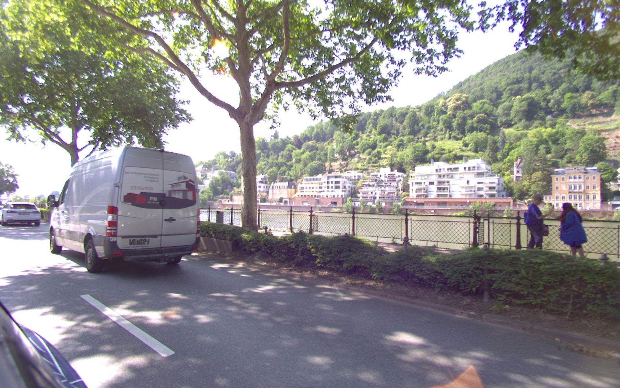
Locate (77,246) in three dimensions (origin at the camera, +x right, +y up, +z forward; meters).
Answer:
(-5.24, -1.19, 7.41)

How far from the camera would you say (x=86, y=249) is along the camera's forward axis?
22.5ft

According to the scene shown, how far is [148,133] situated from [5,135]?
1737 cm

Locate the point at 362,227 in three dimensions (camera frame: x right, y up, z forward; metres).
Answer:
(2.28, -1.35, 12.89)

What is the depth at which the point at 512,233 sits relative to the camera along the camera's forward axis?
1011 centimetres

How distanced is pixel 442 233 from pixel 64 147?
31.3 meters

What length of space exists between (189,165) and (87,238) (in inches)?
106

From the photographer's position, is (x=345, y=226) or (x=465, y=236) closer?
(x=465, y=236)

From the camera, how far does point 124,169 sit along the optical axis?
19.4 ft

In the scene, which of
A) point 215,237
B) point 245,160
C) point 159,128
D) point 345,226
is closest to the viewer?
point 215,237

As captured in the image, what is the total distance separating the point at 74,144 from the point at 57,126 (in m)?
4.20

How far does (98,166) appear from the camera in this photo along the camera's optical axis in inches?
281

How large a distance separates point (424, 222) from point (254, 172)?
253 inches

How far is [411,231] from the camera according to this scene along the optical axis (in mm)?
11548

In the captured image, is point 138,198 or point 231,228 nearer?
point 138,198

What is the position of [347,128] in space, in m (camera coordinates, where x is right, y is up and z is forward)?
(2.50, 3.67, 19.04)

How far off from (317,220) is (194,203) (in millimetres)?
8413

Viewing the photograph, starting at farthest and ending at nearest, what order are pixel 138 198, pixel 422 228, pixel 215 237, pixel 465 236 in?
pixel 422 228, pixel 465 236, pixel 215 237, pixel 138 198

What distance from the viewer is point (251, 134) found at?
12240 millimetres

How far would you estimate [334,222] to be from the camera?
1384 centimetres

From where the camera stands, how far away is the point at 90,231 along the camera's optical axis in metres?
6.60

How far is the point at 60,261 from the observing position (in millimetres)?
8067

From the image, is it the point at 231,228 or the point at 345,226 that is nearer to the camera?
the point at 231,228
